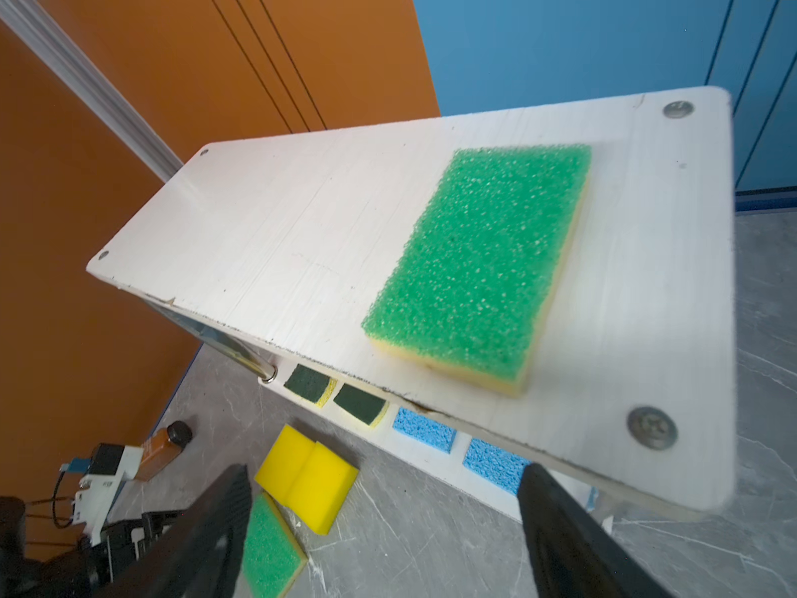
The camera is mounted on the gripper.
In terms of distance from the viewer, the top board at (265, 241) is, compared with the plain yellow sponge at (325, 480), closer.
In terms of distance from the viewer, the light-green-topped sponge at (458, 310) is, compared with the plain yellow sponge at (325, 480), closer.
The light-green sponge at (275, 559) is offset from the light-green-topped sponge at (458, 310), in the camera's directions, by 6.9 inches to the left, 12.7 inches down and 12.2 inches forward.
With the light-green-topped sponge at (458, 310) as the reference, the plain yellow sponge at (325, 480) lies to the left in the picture.
